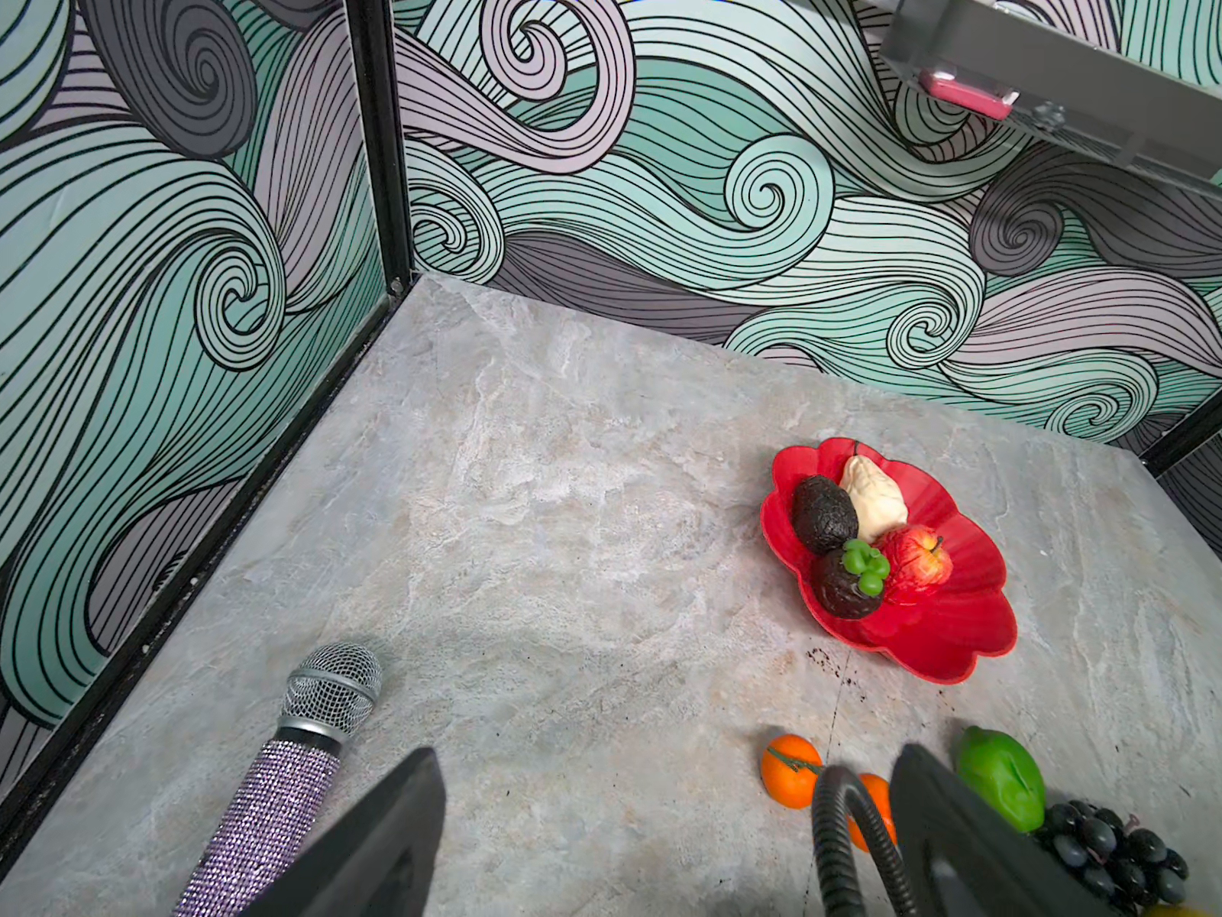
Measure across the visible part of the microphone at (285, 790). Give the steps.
Real size ≈ 4.0 cm
Endpoints: (247, 771), (319, 807)
Size in the image = √((319 − 247)² + (807 − 771)²) = 80 px
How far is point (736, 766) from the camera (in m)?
0.371
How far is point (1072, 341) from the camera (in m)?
0.743
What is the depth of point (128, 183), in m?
0.316
